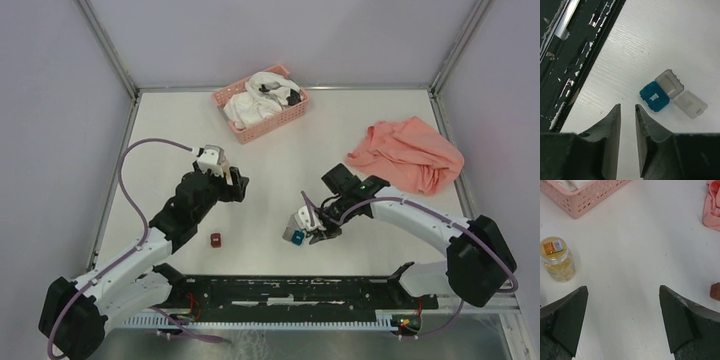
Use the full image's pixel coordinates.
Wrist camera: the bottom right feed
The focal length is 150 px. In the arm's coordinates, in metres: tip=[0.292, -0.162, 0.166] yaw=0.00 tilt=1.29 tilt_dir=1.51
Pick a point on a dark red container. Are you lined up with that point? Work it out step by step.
Dark red container: at (719, 291)
Spot straight below the gripper: (608, 310)
Error right in the picture ≈ 0.249 m
Error up in the picture ≈ 0.040 m
Picture right, in the arm's axes = (cos(yaw), sin(yaw)) = (cos(0.00), sin(0.00)) = (1.000, 0.000)
Picture up, in the arm's axes = (-sin(yaw), cos(yaw)) = (0.000, 1.000)
Move = error right × picture right + error up × picture up = 0.249 × (1.000, 0.000) + 0.040 × (0.000, 1.000) = (0.249, 0.040) m
New position = tip + move = (0.292, -0.162) + (0.249, 0.040) = (0.541, -0.122) m
Distance to move = √(0.249² + 0.040²) = 0.252 m
Lined up (within 0.02 m)? 0.252 ≥ 0.02, so no
